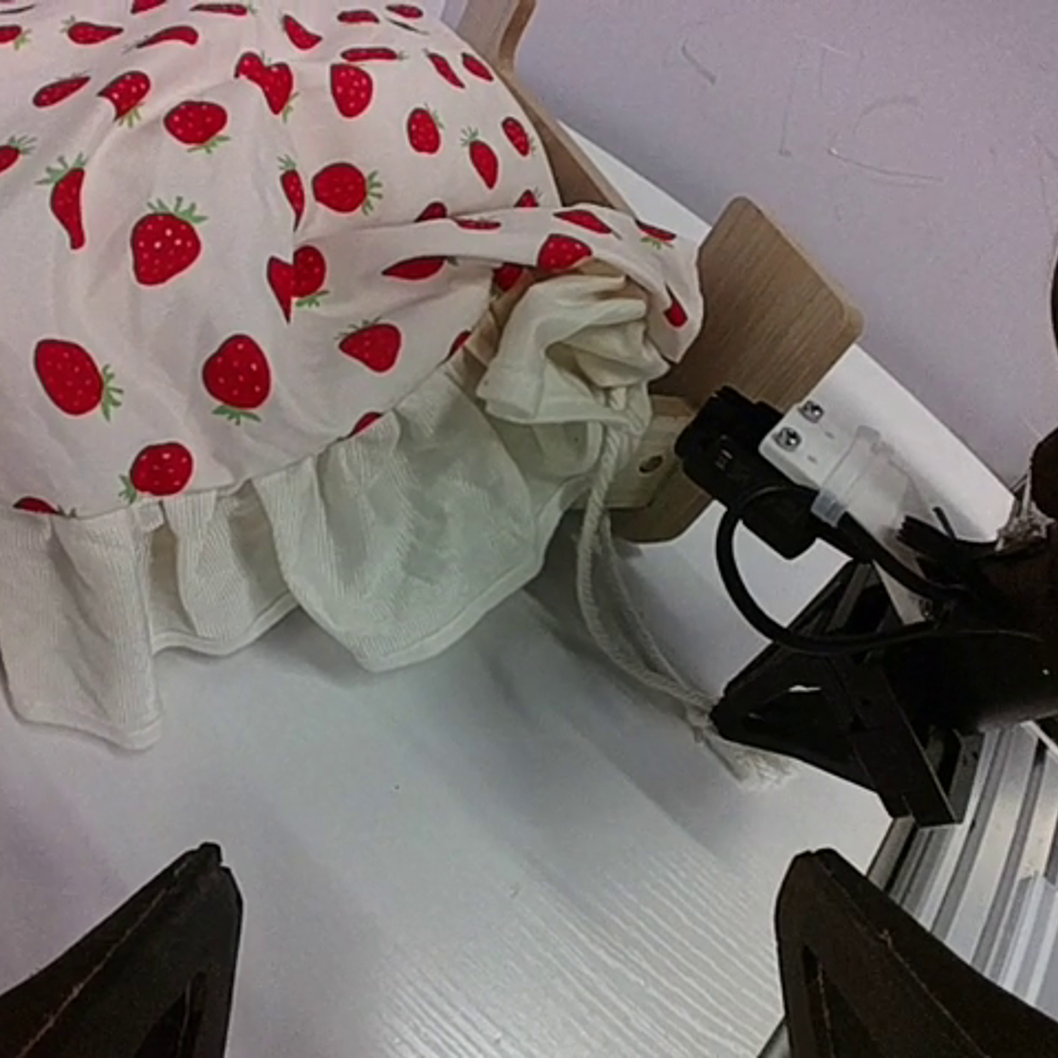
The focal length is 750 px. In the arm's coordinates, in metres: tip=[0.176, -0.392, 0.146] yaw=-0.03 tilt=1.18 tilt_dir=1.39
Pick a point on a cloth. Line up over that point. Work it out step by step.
Cloth: pixel (155, 402)
Where the gripper would land: (351, 981)
Offset right in the picture ≈ -0.077 m
Offset up in the picture ≈ 0.095 m
Picture right, in the arm's axes = (cos(yaw), sin(yaw)) = (cos(-0.03), sin(-0.03)) = (1.000, -0.030)
Picture up, in the arm's axes = (-sin(yaw), cos(yaw)) = (0.030, 1.000)
Move = offset right * picture right + offset up * picture up = -0.077 * (1.000, -0.030) + 0.095 * (0.030, 1.000) = (-0.074, 0.097) m
New position = tip + move = (0.176, -0.392) + (-0.074, 0.097) = (0.102, -0.295) m
Distance to move = sqrt((-0.074)^2 + 0.097^2) = 0.122 m
Lined up before the move (within 0.02 m)? 0.122 >= 0.02, so no
